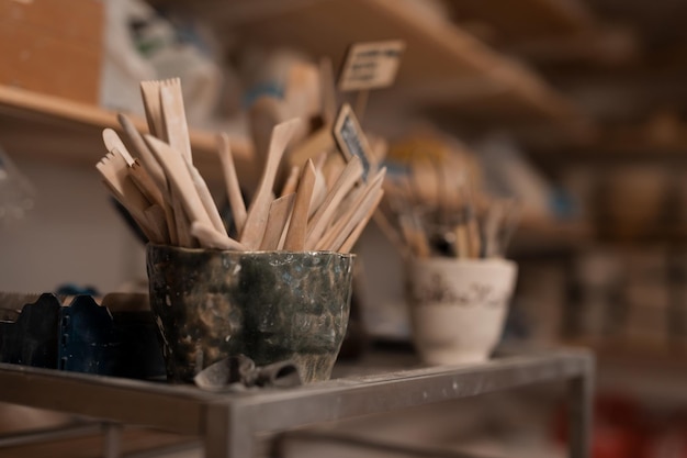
For the white ceramic cup seen at column 458, row 306, the width is 10.0 cm.
The actual length of the glazed ceramic cup seen at column 249, row 308 is close to 12.2 cm.
Measured point to point, the white ceramic cup seen at column 458, row 306 and the wooden stirring stick seen at column 267, row 185 are 27.2 cm apart.
Between the white ceramic cup seen at column 458, row 306 and the wooden stirring stick seen at column 267, row 185, the one that comes first in depth is the wooden stirring stick.
